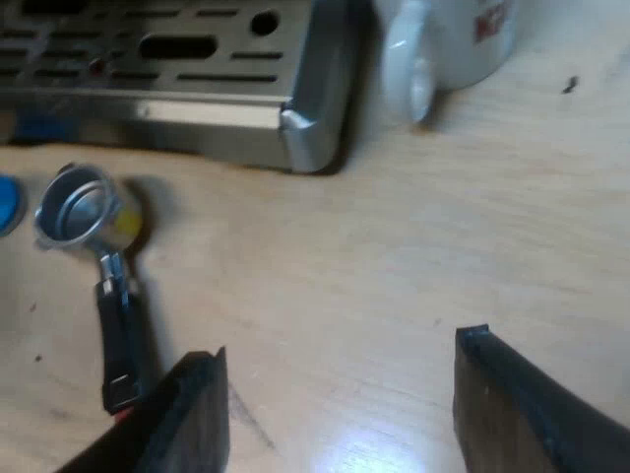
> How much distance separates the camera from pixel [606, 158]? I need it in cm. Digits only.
34.2
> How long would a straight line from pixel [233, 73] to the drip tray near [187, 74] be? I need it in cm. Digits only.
3.1
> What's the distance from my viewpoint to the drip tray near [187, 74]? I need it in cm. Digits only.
36.9
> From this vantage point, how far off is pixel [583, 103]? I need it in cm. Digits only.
35.7
